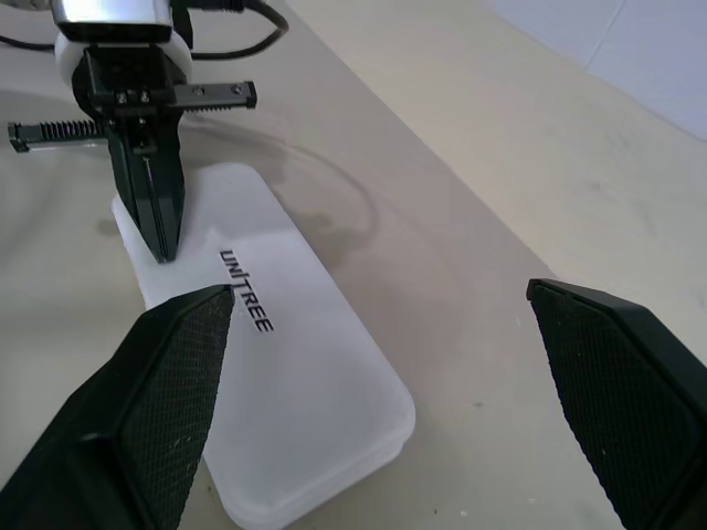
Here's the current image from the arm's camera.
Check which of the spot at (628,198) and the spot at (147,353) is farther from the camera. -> The spot at (628,198).
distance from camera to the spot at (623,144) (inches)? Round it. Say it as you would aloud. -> Nineteen inches.
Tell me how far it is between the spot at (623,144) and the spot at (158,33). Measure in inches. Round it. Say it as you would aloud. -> Nineteen inches.
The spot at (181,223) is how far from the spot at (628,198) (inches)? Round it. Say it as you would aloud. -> Fifteen inches.
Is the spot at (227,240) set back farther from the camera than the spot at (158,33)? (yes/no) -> Yes.
